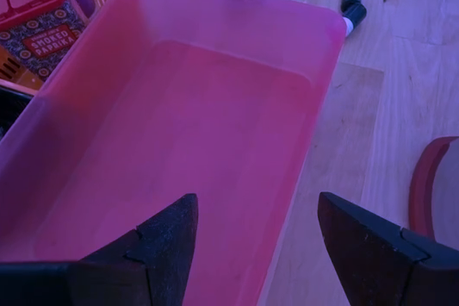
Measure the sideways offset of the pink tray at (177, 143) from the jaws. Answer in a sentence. That's 5.7 centimetres left.
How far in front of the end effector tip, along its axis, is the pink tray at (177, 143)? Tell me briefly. 13.5 centimetres forward.
